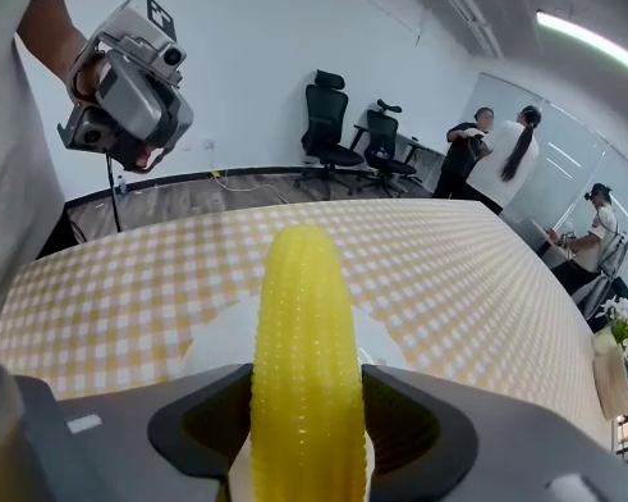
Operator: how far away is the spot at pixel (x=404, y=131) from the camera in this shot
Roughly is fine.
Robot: 243 cm
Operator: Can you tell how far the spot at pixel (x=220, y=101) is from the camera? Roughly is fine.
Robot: 141 cm
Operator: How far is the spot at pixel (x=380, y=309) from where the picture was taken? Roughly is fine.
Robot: 17 cm
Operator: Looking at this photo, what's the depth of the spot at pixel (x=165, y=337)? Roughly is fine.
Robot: 11 cm
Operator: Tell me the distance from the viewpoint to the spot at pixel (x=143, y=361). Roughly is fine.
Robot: 9 cm
